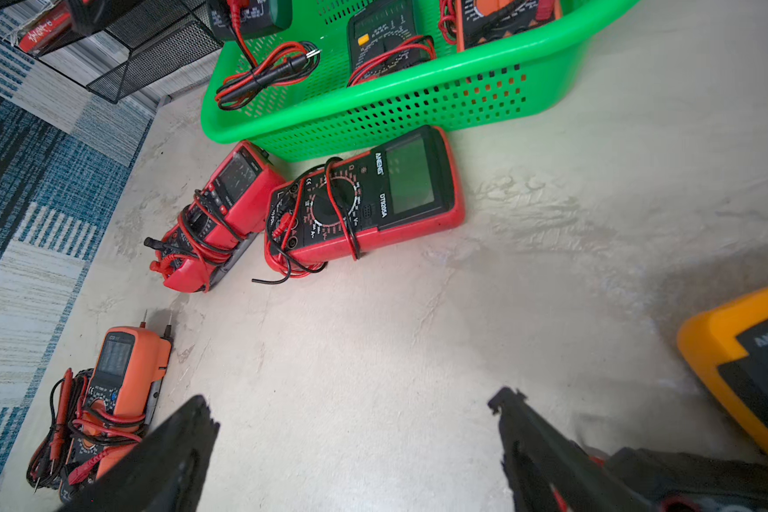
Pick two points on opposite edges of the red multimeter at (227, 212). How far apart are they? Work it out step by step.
Actual span ≈ 17.1 cm
Edge pixels: (164, 278), (272, 167)
Span in pixels = √((272 - 164)² + (278 - 167)²) = 155 px
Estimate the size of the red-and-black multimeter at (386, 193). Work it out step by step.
Actual span ≈ 17.9 cm
Edge pixels: (266, 232), (456, 171)
Span in pixels = √((456 - 266)² + (232 - 171)²) = 200 px
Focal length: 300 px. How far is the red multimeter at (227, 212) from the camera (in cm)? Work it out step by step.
Distance from the camera = focal length · actual span / span in pixels = 300 · 17.1 / 155 = 33.1 cm
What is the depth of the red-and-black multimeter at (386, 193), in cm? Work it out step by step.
Distance from the camera = focal length · actual span / span in pixels = 300 · 17.9 / 200 = 26.9 cm
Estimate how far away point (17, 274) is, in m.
0.53
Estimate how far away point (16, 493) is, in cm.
42.5
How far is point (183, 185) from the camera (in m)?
0.50
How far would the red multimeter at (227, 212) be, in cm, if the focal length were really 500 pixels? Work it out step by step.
Distance from the camera = focal length · actual span / span in pixels = 500 · 17.1 / 155 = 55.2 cm
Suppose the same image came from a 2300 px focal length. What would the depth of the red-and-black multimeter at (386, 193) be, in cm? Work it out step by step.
Distance from the camera = focal length · actual span / span in pixels = 2300 · 17.9 / 200 = 205.8 cm
